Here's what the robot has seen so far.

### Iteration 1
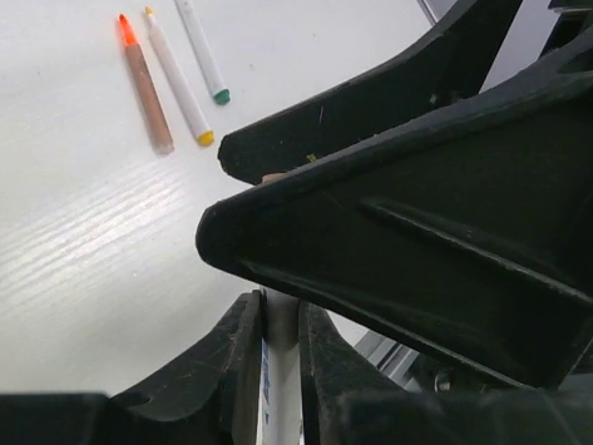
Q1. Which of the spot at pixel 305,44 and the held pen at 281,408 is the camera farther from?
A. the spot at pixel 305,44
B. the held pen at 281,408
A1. A.

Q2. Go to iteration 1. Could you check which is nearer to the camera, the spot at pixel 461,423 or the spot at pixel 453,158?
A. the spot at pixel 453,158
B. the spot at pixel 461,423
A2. B.

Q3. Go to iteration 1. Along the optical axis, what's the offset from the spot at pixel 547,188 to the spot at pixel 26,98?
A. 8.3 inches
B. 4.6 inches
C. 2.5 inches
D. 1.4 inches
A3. A.


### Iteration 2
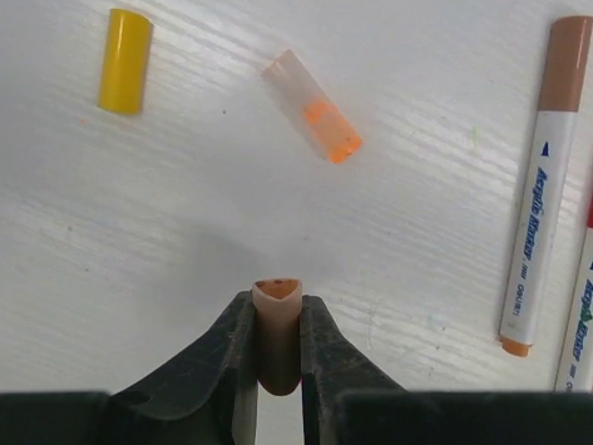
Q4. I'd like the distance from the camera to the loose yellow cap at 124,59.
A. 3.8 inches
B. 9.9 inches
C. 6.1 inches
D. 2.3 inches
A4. C.

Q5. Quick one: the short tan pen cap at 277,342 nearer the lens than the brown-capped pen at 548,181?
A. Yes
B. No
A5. A.

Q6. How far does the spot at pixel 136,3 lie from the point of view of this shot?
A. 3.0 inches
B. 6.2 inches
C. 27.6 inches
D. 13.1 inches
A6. B.

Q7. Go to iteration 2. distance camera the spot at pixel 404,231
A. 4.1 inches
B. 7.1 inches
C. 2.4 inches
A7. B.

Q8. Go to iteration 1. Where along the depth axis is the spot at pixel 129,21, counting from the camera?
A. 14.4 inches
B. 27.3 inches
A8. A.

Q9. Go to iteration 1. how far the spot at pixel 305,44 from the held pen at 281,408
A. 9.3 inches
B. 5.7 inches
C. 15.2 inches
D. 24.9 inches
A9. C.

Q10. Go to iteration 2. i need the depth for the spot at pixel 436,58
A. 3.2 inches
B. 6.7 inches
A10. B.

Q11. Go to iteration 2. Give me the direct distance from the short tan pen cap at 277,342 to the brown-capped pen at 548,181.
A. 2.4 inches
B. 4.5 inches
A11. B.

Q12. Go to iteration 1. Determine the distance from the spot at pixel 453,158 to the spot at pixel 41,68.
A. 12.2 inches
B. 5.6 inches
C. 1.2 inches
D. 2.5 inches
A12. A.

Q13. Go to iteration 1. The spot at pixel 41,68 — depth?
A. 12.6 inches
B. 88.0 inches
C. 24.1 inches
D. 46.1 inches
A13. A.

